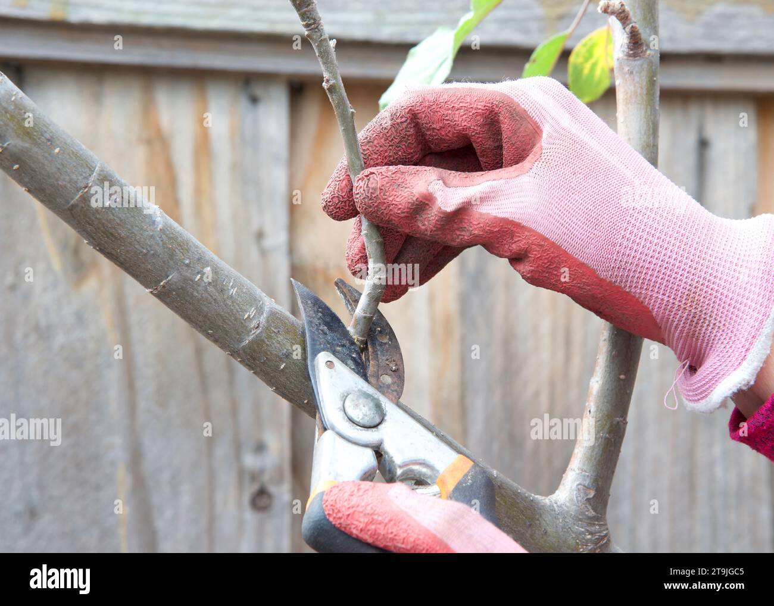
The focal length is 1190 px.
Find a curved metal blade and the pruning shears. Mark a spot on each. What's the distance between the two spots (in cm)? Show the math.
Curved metal blade: at (325, 335), depth ≈ 53.8 cm
Pruning shears: at (371, 423), depth ≈ 53.0 cm
Gap in the image plane ≈ 4.4 cm
Depth gap = 53.8 − 53.0 = 0.8 cm
Distance = √(gap in the image plane² + depth gap²) = √(4.4² + 0.8²) = 4.5 cm
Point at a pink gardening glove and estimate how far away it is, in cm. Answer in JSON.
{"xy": [411, 520], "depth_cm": 47.4}
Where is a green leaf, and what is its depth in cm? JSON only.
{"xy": [424, 64], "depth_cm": 66.1}
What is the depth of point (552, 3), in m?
0.87
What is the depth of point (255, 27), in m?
0.84
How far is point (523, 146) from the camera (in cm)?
56.4
